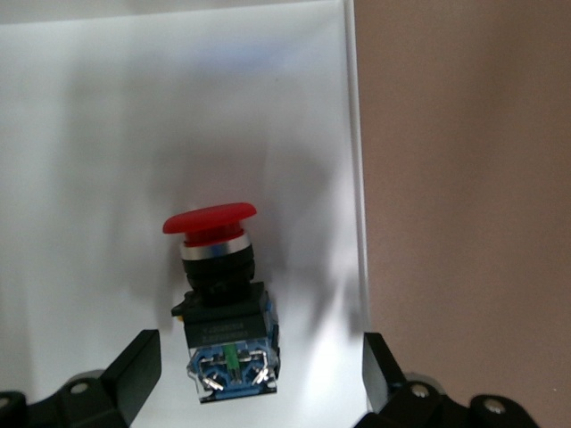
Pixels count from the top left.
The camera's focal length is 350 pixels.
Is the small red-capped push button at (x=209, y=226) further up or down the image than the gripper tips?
The small red-capped push button at (x=209, y=226) is further up in the image.

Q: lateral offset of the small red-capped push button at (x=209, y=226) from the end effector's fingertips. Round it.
Just about 2 centimeters left.

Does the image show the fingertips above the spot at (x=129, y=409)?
Yes.

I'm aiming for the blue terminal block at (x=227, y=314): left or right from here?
Confirmed: left.

